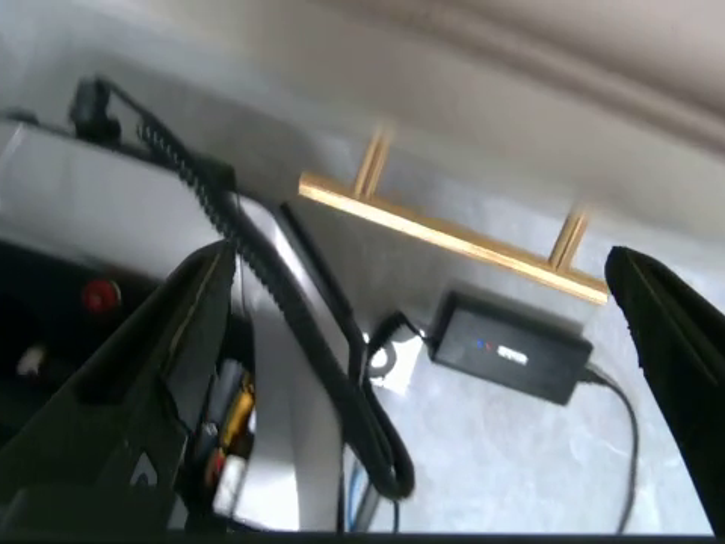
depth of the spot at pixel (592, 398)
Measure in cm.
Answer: 73.9 centimeters or so.
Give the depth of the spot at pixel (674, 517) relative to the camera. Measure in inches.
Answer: It's about 30.7 inches away.
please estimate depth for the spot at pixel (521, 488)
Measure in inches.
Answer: 30.9 inches from the camera.
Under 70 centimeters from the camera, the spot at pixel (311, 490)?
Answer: yes
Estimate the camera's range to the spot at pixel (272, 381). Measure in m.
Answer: I'd estimate 0.486 meters.
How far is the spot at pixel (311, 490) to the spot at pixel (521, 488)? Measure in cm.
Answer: Approximately 43.7 centimeters.
